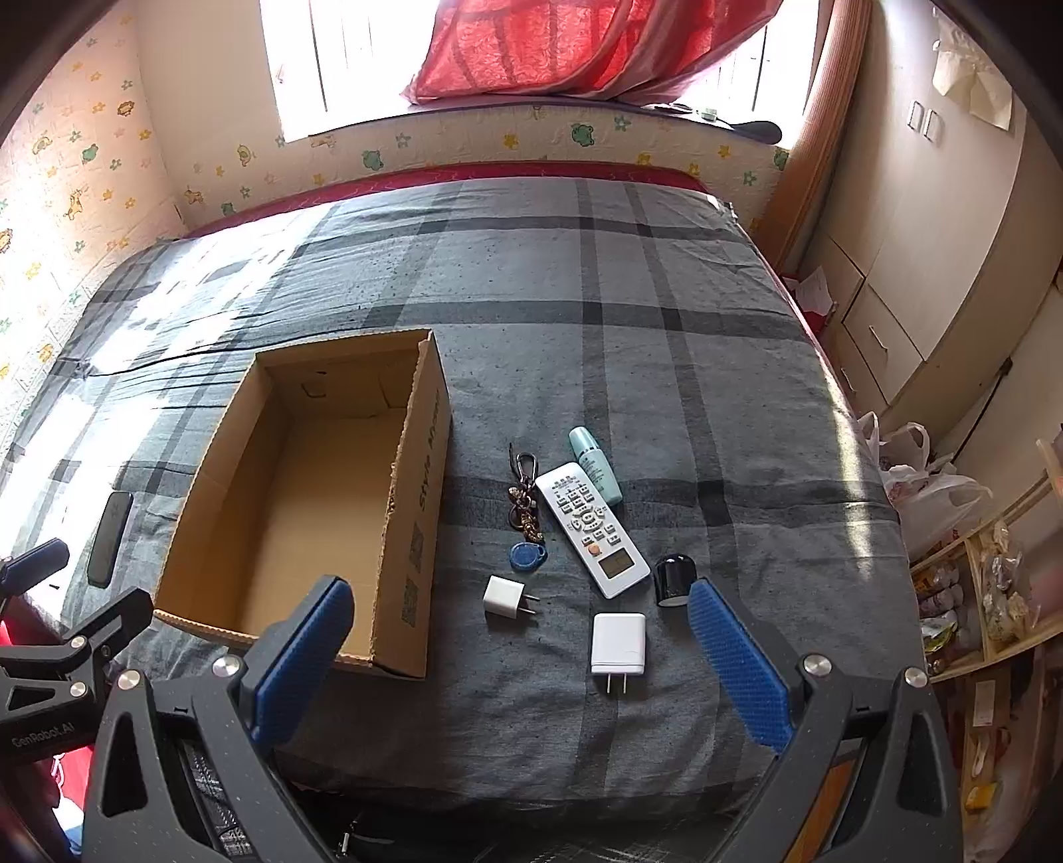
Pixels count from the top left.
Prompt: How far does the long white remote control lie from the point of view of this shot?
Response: 34.9 centimetres

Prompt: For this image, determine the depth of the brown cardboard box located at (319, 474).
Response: 40.7 centimetres

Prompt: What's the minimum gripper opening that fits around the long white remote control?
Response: 4.6 centimetres

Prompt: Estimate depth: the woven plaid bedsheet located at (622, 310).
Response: 54.7 centimetres

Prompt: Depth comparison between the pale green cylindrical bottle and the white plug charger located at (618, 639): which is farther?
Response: the pale green cylindrical bottle

